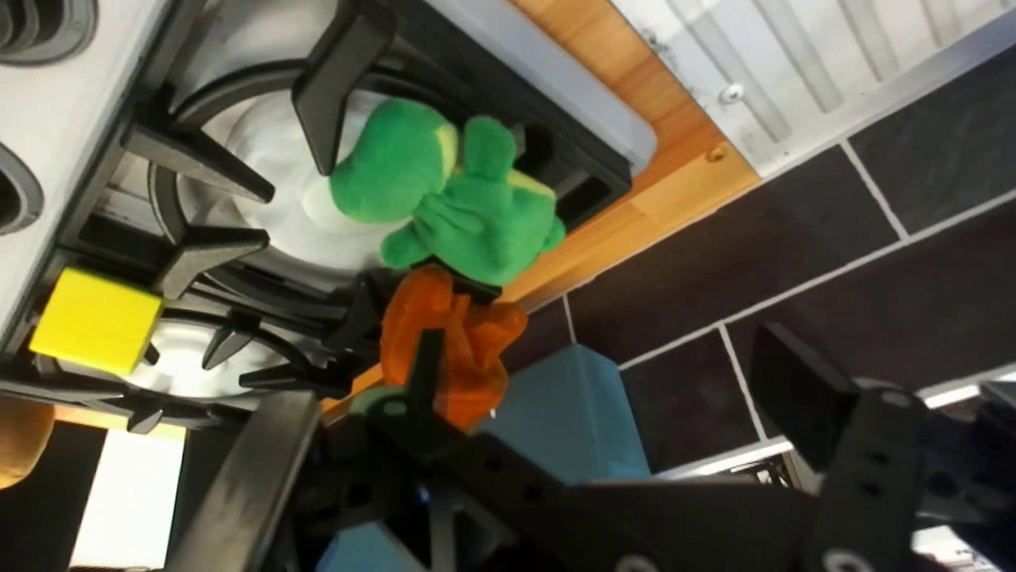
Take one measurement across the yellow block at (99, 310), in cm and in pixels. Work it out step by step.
Physical span ≈ 2.9 cm
Opposite edges: (82, 365), (110, 280)
Span in the image = sqrt((110 - 82)^2 + (365 - 280)^2) = 89 px
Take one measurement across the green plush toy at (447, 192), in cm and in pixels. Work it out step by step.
Physical span ≈ 6.0 cm
Opposite edges: (333, 173), (554, 211)
Span in the image = sqrt((554 - 333)^2 + (211 - 173)^2) = 224 px
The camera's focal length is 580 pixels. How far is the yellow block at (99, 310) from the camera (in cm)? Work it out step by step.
Distance from the camera = focal length * physical span / span in the image = 580 * 2.9 / 89 = 18.9 cm
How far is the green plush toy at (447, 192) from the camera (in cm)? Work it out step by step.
Distance from the camera = focal length * physical span / span in the image = 580 * 6.0 / 224 = 15.5 cm
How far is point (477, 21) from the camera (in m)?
0.152
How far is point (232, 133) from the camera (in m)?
0.163
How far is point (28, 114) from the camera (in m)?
0.160
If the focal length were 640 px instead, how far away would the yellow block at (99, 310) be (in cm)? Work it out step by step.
Distance from the camera = focal length * physical span / span in the image = 640 * 2.9 / 89 = 20.9 cm
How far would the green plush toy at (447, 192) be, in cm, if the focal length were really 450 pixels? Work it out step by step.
Distance from the camera = focal length * physical span / span in the image = 450 * 6.0 / 224 = 12.1 cm
